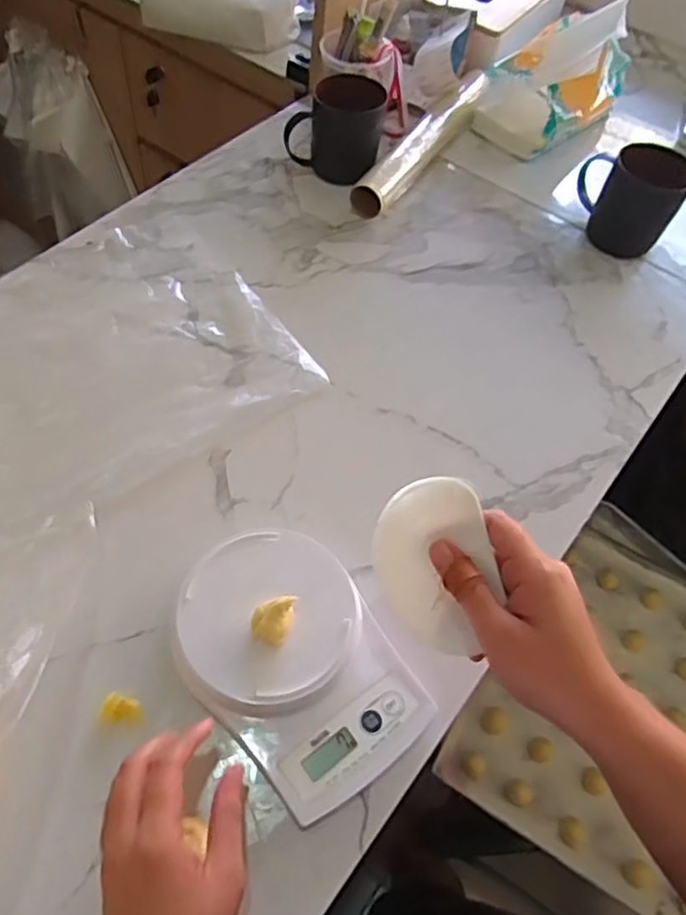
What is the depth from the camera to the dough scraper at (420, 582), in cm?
37.2
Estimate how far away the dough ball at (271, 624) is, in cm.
44.8
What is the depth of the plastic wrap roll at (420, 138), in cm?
81.2
